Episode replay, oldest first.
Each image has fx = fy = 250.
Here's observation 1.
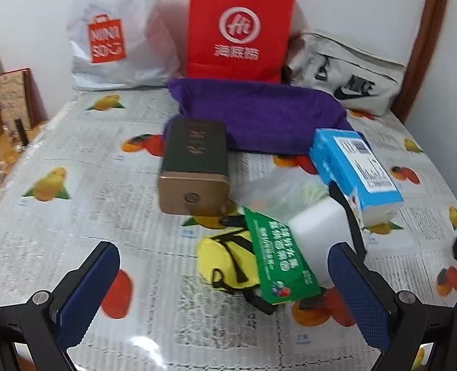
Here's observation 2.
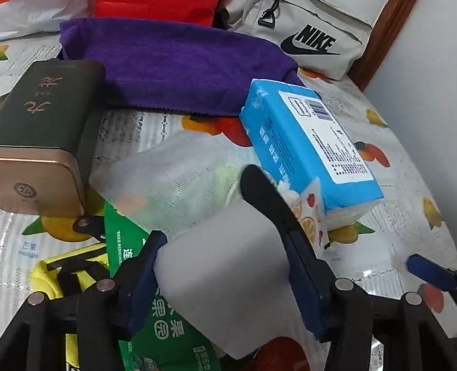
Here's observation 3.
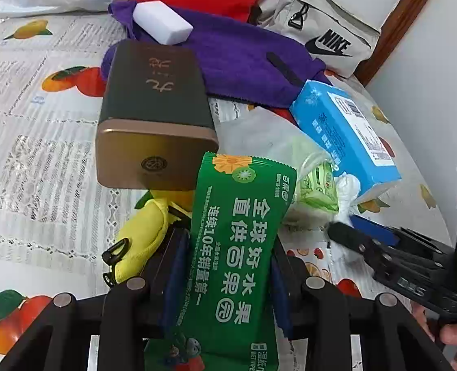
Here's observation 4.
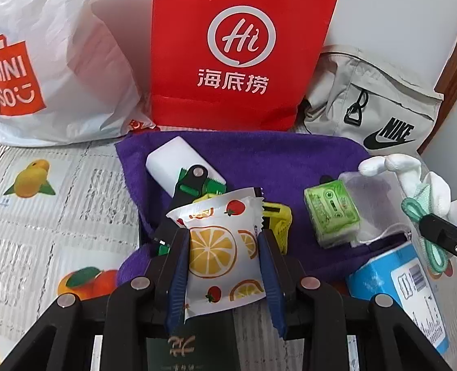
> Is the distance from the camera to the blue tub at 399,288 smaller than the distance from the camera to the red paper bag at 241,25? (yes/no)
yes
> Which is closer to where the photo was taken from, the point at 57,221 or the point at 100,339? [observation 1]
the point at 100,339
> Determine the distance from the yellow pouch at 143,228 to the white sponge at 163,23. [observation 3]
roughly 0.281 m
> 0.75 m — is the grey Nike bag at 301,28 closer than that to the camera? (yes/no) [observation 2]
yes
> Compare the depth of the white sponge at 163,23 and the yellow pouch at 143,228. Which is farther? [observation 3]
the white sponge
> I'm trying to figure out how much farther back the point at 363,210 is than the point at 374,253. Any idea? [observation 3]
roughly 0.116 m
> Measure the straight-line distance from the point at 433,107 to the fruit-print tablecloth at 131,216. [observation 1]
roughly 0.883 m
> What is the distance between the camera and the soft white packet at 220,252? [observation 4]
roughly 0.120 m
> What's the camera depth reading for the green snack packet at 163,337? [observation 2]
roughly 0.110 m
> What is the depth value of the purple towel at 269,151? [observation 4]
roughly 0.357 m
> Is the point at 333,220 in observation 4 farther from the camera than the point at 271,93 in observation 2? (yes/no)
yes
